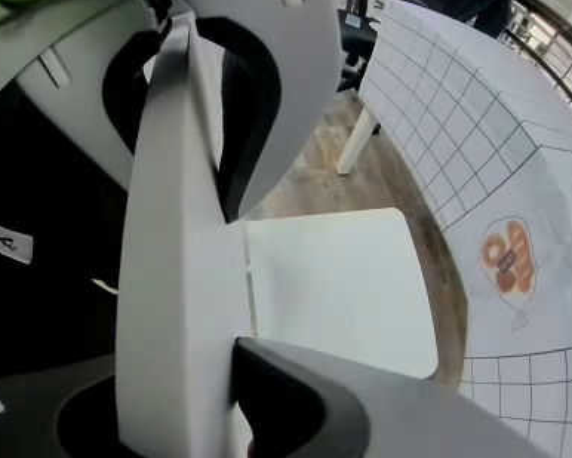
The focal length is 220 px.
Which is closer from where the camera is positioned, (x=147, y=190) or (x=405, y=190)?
(x=147, y=190)

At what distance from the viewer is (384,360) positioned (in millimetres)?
443

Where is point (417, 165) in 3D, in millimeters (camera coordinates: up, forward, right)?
(155, 555, 338)

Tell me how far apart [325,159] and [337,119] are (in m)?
0.33

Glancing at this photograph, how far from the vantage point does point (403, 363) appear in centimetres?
44.5

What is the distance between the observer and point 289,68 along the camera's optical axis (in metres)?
0.05

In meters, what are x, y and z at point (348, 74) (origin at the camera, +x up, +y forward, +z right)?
(0.893, 1.211, 0.419)

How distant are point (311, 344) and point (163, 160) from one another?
0.46 metres

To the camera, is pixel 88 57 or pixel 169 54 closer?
pixel 88 57

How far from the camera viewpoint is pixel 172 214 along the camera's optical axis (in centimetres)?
5.4

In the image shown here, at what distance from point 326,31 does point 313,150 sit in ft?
3.84

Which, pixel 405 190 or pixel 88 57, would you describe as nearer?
pixel 88 57

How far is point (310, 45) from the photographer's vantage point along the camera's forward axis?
4.9 cm

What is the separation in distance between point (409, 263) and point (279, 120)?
56.0 cm

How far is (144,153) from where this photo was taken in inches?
2.46

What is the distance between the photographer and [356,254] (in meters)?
0.52

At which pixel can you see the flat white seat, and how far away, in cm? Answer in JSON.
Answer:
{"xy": [335, 286], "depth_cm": 48.5}

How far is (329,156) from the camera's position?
3.812 ft
